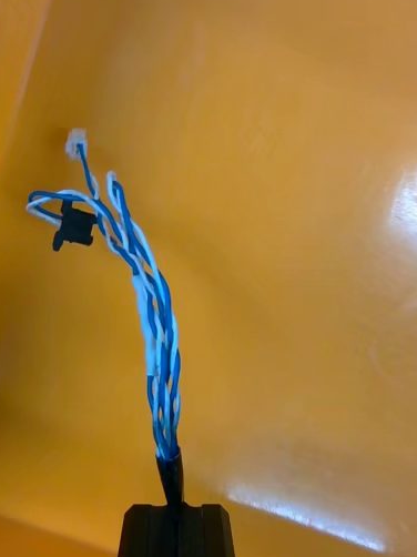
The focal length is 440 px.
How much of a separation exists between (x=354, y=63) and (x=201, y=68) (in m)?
0.044

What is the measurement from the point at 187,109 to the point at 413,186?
0.074 m

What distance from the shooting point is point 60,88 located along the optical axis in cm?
12.9

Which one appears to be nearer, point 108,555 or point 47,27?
point 47,27

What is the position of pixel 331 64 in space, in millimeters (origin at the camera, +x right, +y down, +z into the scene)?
(35, -62, 132)

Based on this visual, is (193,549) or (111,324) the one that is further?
(111,324)

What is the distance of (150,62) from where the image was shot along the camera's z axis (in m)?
0.129

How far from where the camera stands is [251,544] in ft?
0.573

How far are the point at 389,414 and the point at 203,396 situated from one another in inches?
2.71

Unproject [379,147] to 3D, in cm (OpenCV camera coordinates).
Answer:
(5.2, -4.0, 13.8)

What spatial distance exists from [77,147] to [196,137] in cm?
3.7

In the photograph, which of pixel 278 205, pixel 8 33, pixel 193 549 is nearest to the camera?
pixel 193 549

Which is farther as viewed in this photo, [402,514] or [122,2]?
[402,514]

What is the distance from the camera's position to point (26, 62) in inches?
4.94

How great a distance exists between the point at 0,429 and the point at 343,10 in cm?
17.8

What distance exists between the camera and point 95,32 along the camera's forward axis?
126 mm

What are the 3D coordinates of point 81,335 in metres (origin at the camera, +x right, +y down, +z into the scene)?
(-0.044, 0.020, 0.149)

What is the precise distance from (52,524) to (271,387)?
10.6 cm

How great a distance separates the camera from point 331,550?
0.581ft

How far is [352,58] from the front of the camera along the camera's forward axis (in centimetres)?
13.2

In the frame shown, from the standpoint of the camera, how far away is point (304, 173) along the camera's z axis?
0.139m

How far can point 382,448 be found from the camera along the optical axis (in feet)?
0.543

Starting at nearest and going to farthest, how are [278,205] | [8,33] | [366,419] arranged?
[8,33], [278,205], [366,419]
